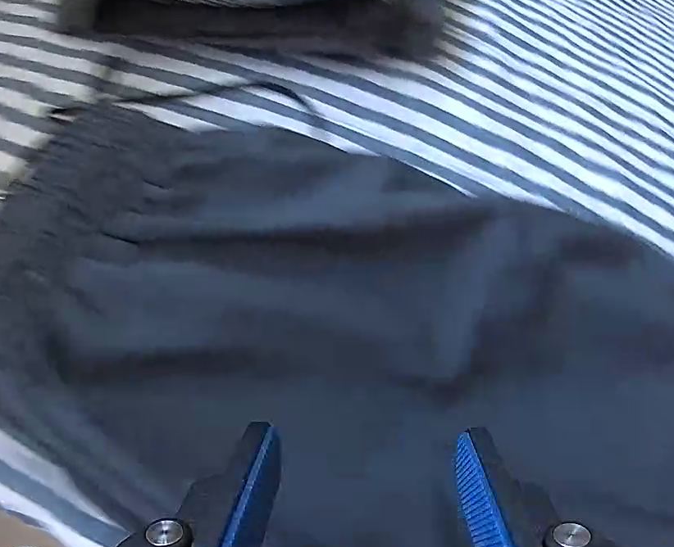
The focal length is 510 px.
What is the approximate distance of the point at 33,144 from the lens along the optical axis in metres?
0.238

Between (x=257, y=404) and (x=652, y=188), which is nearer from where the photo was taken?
(x=257, y=404)

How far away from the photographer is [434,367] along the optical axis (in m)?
0.203

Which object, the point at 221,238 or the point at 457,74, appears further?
the point at 457,74

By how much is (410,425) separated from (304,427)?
1.64 inches

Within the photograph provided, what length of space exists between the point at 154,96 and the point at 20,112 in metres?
0.084

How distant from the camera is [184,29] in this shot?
0.279 metres

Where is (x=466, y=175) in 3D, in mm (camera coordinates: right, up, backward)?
(69, 53, -264)

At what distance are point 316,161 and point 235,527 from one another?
0.587 ft

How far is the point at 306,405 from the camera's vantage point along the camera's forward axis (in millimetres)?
190

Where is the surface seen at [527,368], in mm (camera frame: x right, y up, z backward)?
(83, -41, -210)

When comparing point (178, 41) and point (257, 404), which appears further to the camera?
point (178, 41)

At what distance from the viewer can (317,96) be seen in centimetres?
27.6

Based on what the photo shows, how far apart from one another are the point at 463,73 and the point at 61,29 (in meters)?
0.272

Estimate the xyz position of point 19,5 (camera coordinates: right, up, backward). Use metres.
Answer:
(-0.247, 0.209, -0.297)

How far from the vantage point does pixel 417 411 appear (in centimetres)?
19.5

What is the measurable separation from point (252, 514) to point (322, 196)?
0.157m

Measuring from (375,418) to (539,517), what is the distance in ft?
0.395

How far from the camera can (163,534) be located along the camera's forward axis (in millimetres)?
70

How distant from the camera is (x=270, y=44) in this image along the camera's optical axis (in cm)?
28.2

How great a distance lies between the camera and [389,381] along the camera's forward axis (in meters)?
0.199
